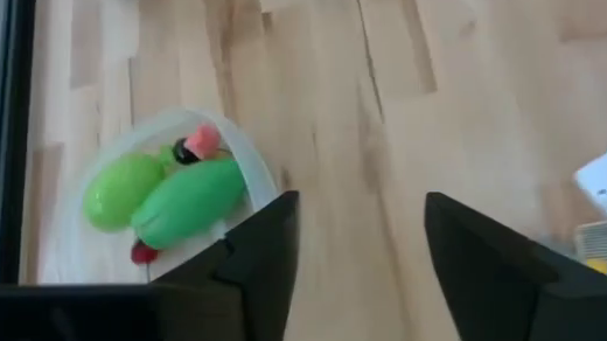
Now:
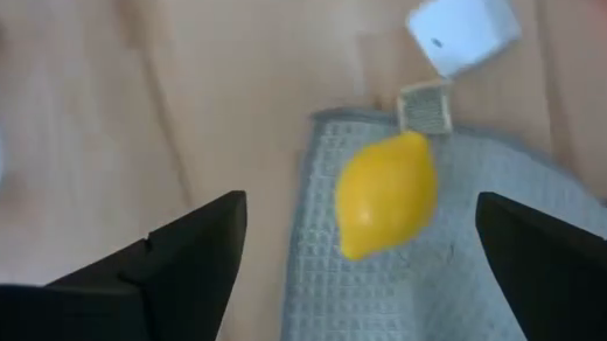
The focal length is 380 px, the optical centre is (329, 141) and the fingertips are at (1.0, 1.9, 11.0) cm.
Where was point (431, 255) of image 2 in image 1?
out of view
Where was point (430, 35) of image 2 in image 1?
[597, 187]
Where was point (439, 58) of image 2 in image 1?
out of view
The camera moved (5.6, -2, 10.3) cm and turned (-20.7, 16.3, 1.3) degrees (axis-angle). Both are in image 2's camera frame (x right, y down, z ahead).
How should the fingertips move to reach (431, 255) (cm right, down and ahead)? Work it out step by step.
Same point in image 1: out of view, so can't triangulate
Estimated depth ≈ 20.9 cm
Right of the camera = (x − centre x) × depth ÷ focal length = (431 − 329) × 20.9 ÷ 380 = 5.6 cm
Down from the camera = (y − centre y) × depth ÷ focal length = (255 − 141) × 20.9 ÷ 380 = 6.3 cm
Offset = (right, down, depth) − fingertips = (5.6, 6.3, 20.9) − (1.0, 1.9, 11.0) = (4.6, 4.4, 9.9) cm
Between the fingers? no
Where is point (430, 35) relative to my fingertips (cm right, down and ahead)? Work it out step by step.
Same point in image 1: (597, 187)
Lens distortion: small, but the point shifts too little to triangulate reliably
Estimated depth ≈ 21.4 cm
Right of the camera = (x − centre x) × depth ÷ focal length = (430 − 329) × 21.4 ÷ 380 = 5.7 cm
Down from the camera = (y − centre y) × depth ÷ focal length = (35 − 141) × 21.4 ÷ 380 = -6.0 cm
Offset = (right, down, depth) − fingertips = (5.7, -6.0, 21.4) − (1.0, 1.9, 11.0) = (4.7, -7.9, 10.4) cm
Between the fingers? no
